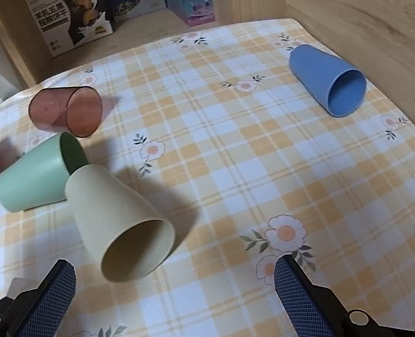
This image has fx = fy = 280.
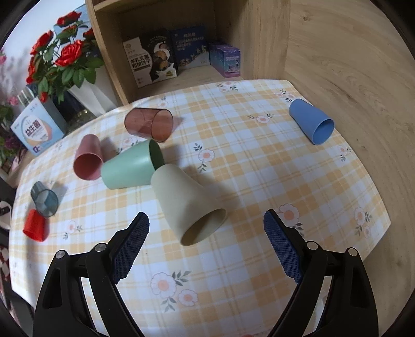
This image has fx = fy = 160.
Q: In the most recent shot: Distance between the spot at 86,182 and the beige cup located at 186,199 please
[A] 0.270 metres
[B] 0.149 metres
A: A
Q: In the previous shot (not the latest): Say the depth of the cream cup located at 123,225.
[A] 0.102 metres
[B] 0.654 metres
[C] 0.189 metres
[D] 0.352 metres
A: C
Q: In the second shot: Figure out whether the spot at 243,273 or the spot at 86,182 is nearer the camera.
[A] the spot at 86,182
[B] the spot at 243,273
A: B
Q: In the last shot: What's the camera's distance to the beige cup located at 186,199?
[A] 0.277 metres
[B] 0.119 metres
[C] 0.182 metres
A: C
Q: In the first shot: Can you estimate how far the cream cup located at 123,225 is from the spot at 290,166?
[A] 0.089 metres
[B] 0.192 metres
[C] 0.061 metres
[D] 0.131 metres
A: B
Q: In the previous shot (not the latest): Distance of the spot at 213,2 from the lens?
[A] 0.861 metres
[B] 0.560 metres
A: B
